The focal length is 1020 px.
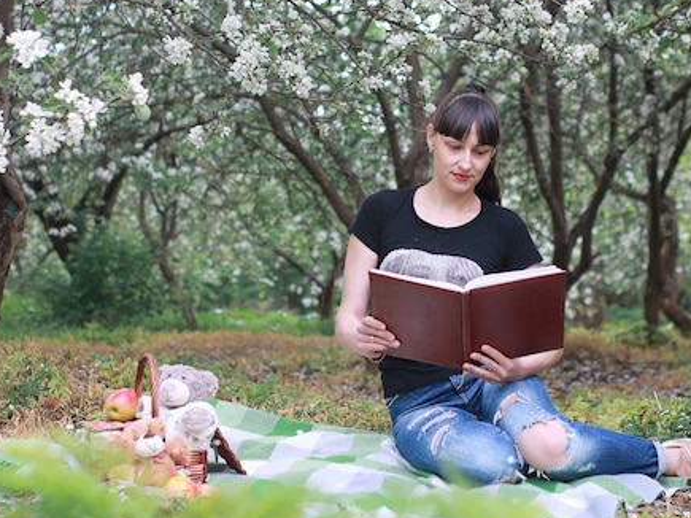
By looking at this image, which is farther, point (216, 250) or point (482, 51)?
point (216, 250)

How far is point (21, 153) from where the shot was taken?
25.3 feet

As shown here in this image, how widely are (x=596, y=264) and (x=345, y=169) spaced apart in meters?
8.60

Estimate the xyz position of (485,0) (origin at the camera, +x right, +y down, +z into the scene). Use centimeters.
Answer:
(72, -132, 523)

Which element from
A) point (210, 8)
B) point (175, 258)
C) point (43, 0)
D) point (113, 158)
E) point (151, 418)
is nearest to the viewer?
point (151, 418)

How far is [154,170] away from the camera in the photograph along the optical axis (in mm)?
7897

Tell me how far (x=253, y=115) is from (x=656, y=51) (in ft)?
9.92

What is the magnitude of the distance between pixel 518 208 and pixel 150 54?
5.20 m

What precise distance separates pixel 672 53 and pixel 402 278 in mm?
3935

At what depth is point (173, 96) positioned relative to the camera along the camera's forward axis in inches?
284

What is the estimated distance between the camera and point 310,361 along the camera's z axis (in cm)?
713

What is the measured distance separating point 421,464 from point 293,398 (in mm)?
1600

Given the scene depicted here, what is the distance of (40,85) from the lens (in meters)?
5.92

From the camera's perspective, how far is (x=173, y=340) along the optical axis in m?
7.36

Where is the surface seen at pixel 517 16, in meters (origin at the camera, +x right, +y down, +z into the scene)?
(0.77, -1.08, 4.57)

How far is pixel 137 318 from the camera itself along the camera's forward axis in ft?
29.8

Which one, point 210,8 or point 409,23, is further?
point 210,8

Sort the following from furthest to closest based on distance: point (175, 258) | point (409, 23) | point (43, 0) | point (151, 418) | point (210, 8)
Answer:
1. point (175, 258)
2. point (210, 8)
3. point (409, 23)
4. point (43, 0)
5. point (151, 418)

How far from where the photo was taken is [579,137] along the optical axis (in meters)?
8.22

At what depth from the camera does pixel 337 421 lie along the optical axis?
14.5 feet

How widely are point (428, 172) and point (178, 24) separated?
2.63 meters

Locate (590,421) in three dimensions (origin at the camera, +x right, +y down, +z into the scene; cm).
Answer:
(104, 69, 440)

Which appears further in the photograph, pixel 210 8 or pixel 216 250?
pixel 216 250
